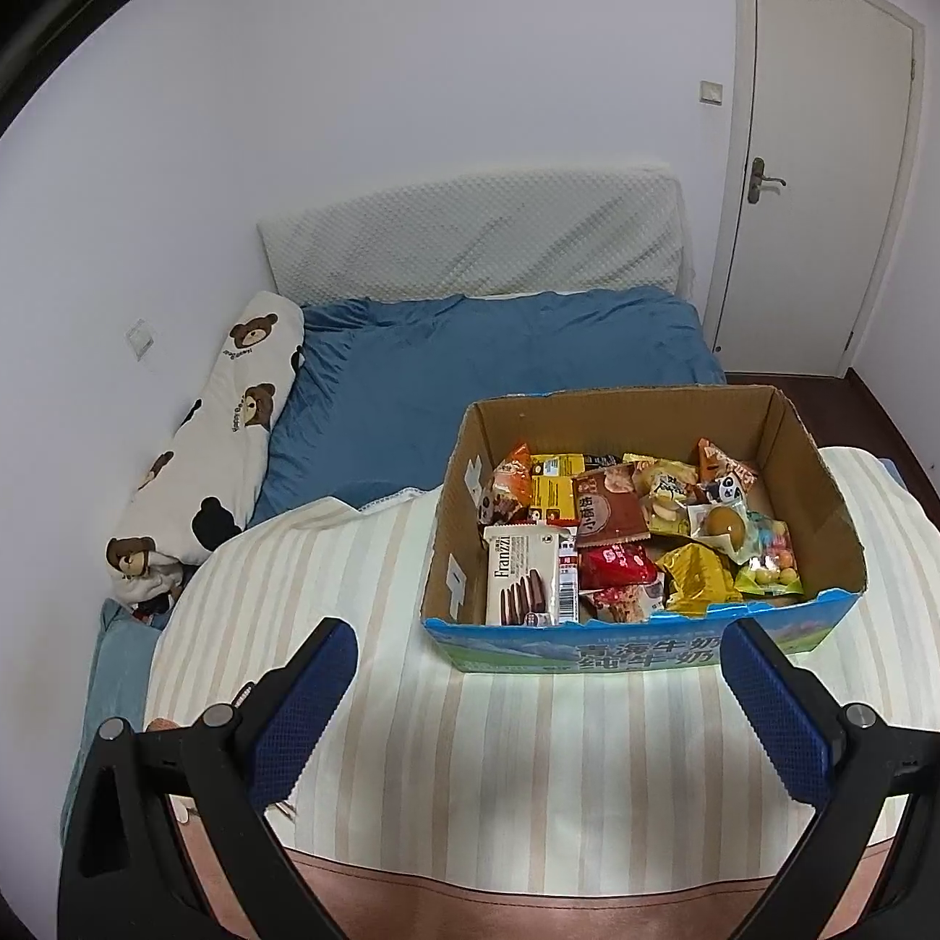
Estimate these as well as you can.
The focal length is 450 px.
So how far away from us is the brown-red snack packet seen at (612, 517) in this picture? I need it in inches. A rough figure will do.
About 16 inches

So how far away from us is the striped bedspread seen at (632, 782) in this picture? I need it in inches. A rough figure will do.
About 11 inches

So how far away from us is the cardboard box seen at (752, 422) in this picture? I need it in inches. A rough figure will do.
About 18 inches

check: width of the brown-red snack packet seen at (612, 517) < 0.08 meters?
Yep

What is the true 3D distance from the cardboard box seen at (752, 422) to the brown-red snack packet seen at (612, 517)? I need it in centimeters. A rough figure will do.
About 20 centimeters

